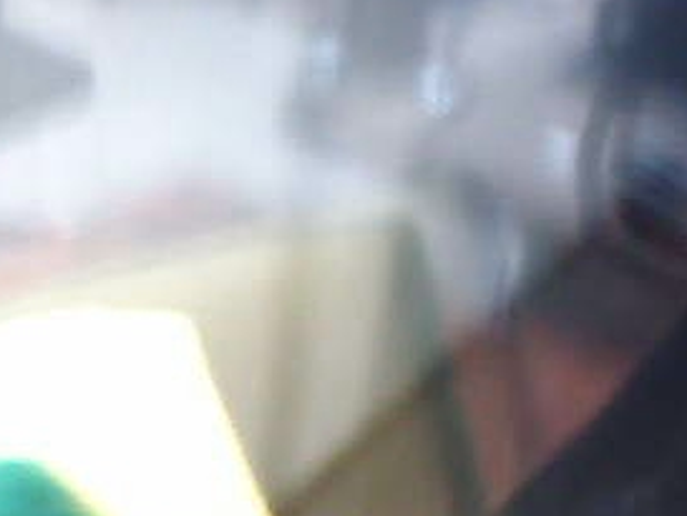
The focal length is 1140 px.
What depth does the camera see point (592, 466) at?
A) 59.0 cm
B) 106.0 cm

A)

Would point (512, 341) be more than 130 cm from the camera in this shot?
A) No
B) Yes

A)

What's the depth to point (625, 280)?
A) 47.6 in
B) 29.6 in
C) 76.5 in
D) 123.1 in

B)

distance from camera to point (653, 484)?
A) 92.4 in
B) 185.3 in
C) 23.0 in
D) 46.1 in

C)

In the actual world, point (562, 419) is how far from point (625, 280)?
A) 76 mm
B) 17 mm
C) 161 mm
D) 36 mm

C)

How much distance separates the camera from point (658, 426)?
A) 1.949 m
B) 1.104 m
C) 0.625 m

C)

